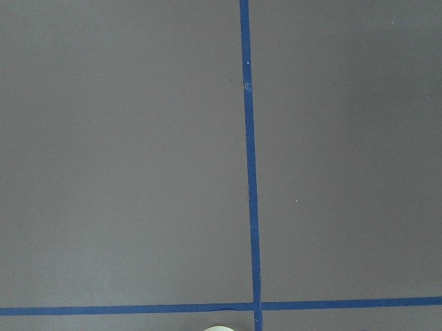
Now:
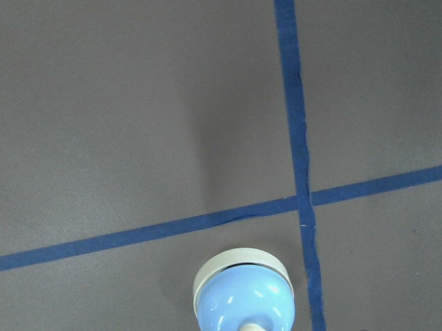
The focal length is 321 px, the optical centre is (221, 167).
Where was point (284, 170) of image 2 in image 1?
[248, 288]
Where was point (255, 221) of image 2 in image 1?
[231, 312]
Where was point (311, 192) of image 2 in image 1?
[261, 302]
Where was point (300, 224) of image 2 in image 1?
[254, 319]
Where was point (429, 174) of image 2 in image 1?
[324, 304]
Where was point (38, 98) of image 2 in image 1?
[145, 237]
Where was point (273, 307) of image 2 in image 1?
out of view
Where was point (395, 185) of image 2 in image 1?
[305, 307]
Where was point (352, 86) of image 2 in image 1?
[283, 253]
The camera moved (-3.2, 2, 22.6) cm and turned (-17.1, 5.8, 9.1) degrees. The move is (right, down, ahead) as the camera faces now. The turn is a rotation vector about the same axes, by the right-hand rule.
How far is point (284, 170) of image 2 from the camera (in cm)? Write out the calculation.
Same point in image 1: (248, 288)
Lens distortion: small
With the camera's turn undone = (248, 288) rotated by (17.1, -5.8, -9.1) degrees = (225, 184)
Disparity in x = 225 - 284 = -59 px
Pixels from centre = 225 - 221 = 4 px
Depth = (focal length * move right - pixels from centre * move ahead) / disparity = (321 * (-3.2) - 4 * 22.6) / (-59) = (-1027.2 - 90.4) / (-59) = -1117.6 / (-59) = 18.9 cm
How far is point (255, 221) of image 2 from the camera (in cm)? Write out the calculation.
Same point in image 1: (231, 312)
Lens distortion: small
With the camera's turn undone = (231, 312) rotated by (17.1, -5.8, -9.1) degrees = (213, 207)
Disparity in x = 213 - 255 = -42 px
Pixels from centre = 213 - 221 = -8 px
Depth = (focal length * move right - pixels from centre * move ahead) / disparity = (321 * (-3.2) - (-8) * 22.6) / (-42) = (-1027.2 - (-180.8)) / (-42) = -846.4 / (-42) = 20.2 cm
